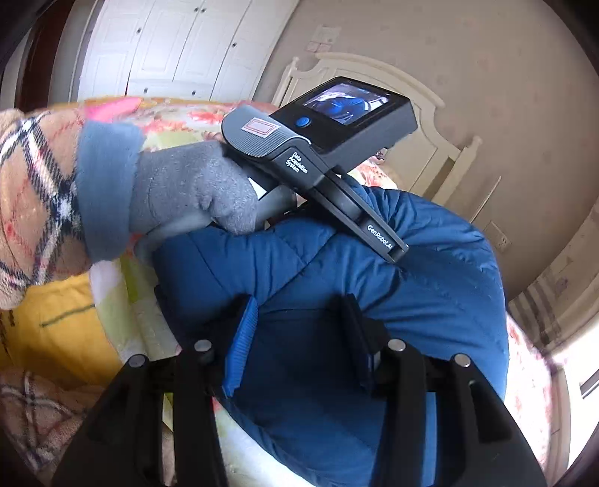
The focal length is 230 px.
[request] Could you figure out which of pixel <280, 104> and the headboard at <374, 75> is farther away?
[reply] pixel <280, 104>
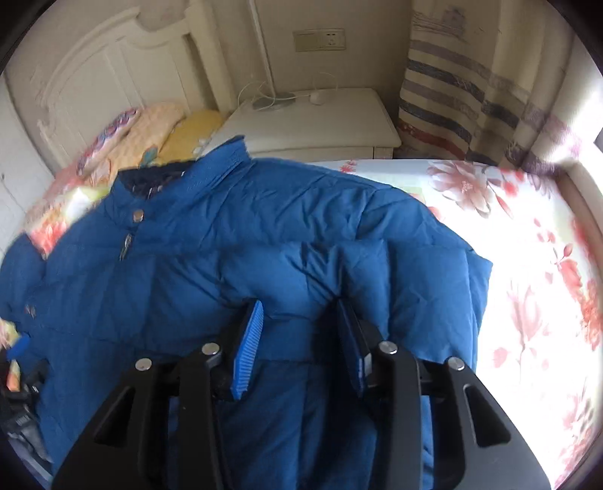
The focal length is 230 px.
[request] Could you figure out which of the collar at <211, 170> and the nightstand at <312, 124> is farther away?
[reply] the nightstand
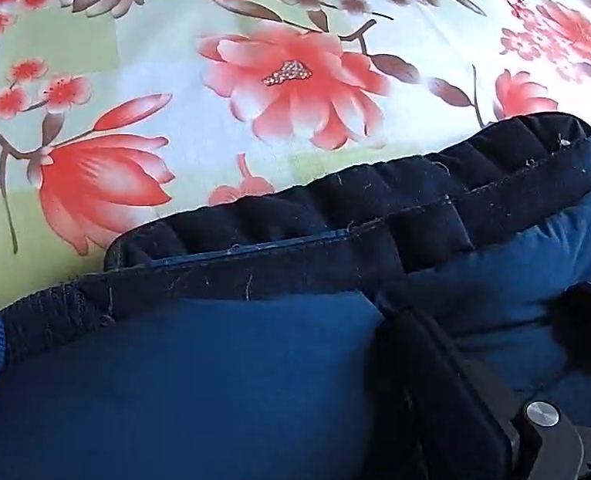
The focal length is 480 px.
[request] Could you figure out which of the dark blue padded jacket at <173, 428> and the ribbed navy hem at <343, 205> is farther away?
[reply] the ribbed navy hem
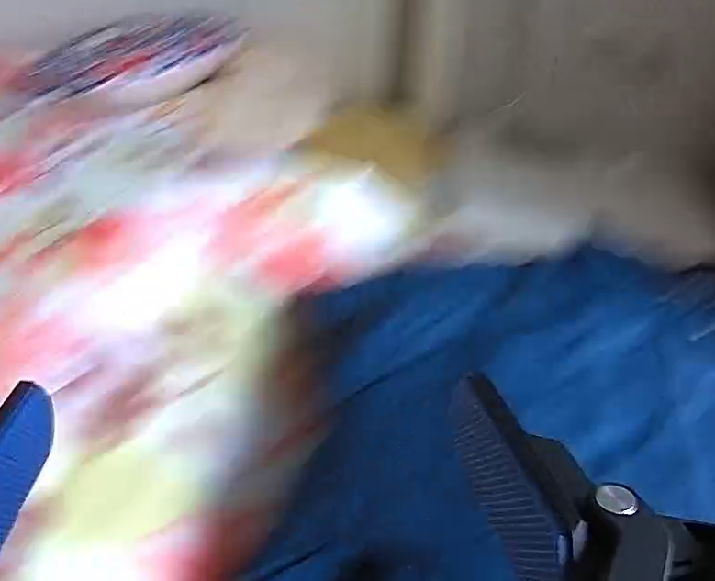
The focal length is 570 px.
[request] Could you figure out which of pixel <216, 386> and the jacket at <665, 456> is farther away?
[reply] pixel <216, 386>
